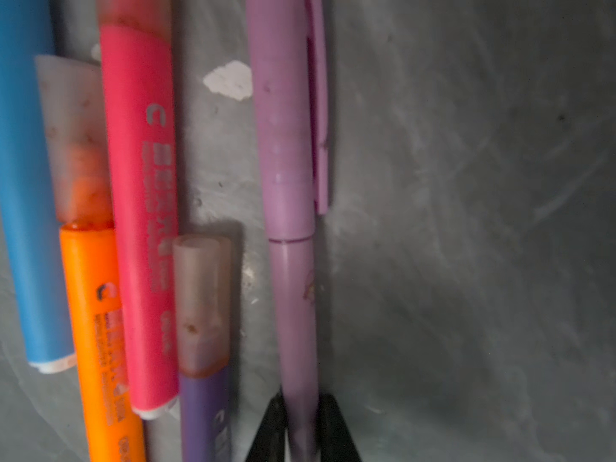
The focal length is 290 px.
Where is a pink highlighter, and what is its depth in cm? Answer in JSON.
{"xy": [135, 22], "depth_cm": 6.2}
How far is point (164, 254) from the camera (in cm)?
7.5
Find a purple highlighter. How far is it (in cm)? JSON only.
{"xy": [201, 252], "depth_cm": 7.3}
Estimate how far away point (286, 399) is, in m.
0.085
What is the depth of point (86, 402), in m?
0.087
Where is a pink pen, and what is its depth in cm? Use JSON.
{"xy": [297, 96], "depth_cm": 6.3}
